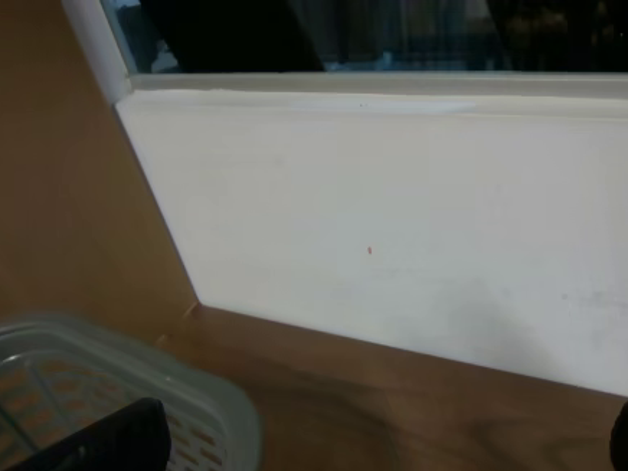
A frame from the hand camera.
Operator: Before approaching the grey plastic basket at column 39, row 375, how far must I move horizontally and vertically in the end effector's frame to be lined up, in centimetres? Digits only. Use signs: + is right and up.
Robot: -29.2, -18.7
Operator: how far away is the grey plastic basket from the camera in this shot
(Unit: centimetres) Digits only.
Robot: 39.0
